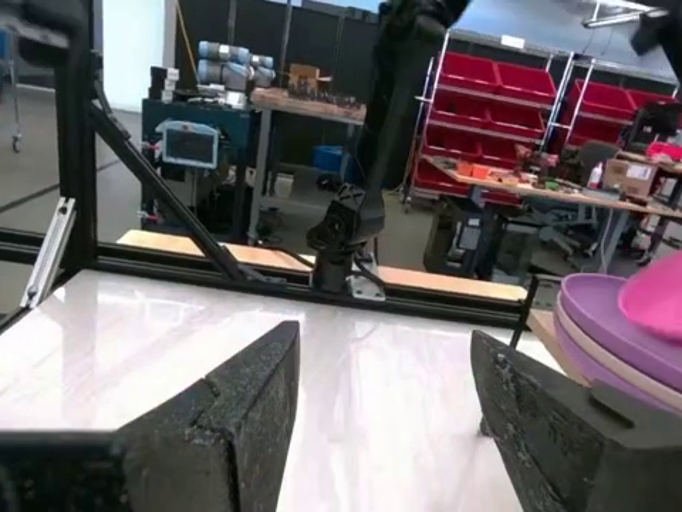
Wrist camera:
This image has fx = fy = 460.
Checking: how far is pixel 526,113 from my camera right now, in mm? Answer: The estimated depth of pixel 526,113 from the camera is 3900 mm.
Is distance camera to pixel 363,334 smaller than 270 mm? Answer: Nope
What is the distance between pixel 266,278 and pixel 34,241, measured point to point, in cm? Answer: The direct distance between pixel 266,278 and pixel 34,241 works out to 33.8 cm.
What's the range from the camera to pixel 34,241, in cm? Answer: Pixel 34,241 is at a depth of 65.1 cm.
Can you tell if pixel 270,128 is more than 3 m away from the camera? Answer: Nope
